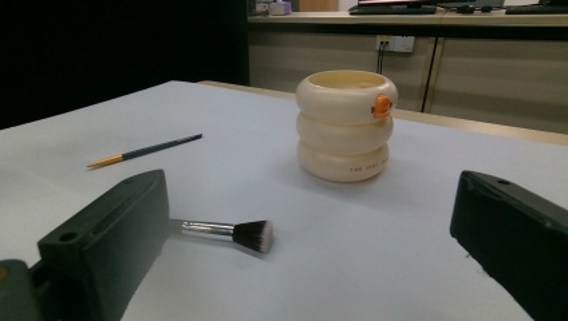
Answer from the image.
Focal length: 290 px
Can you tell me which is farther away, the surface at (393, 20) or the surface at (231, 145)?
the surface at (393, 20)

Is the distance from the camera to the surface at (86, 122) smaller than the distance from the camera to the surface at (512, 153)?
nope

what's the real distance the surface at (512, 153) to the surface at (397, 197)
0.185 m

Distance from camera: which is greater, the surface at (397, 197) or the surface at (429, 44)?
the surface at (429, 44)

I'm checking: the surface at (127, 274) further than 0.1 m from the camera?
nope

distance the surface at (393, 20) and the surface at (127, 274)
1.200 m

